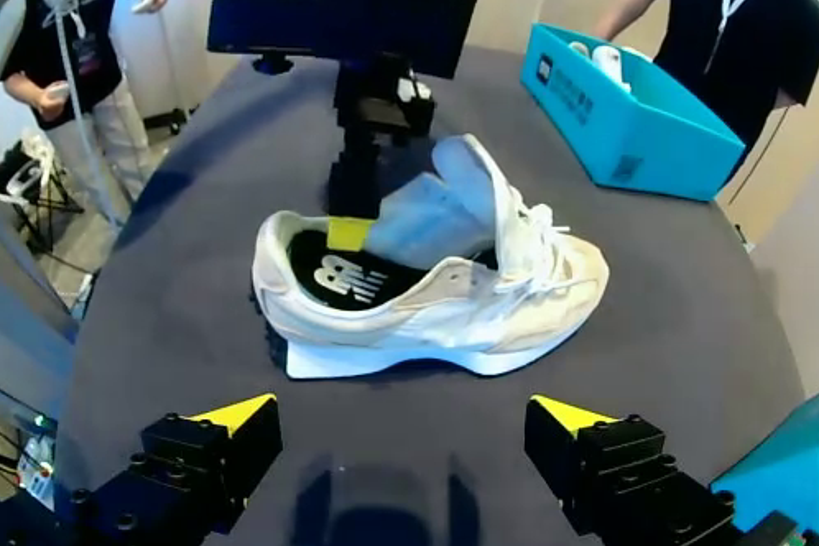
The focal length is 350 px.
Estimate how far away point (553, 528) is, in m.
0.190
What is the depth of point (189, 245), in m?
0.325
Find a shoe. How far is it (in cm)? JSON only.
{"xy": [467, 278], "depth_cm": 19.6}
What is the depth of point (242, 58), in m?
0.676
